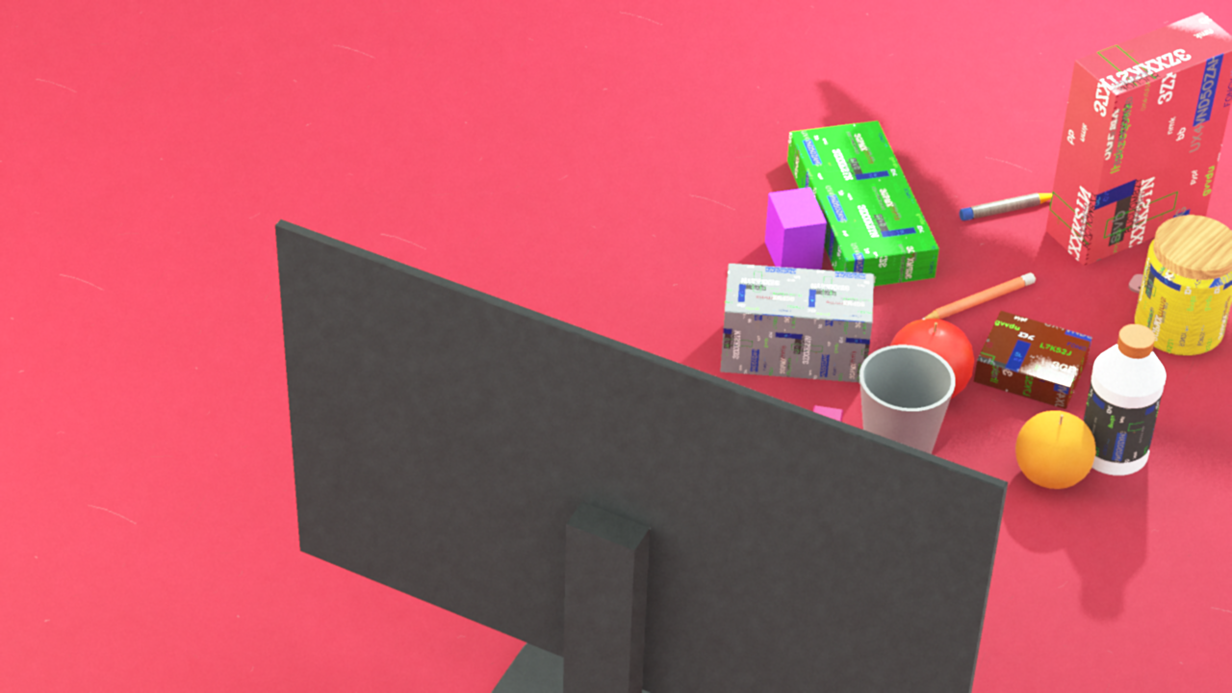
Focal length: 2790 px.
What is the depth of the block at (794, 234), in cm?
261.1
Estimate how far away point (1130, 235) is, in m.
2.66
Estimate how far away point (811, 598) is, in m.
1.98
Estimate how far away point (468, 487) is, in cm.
207.7
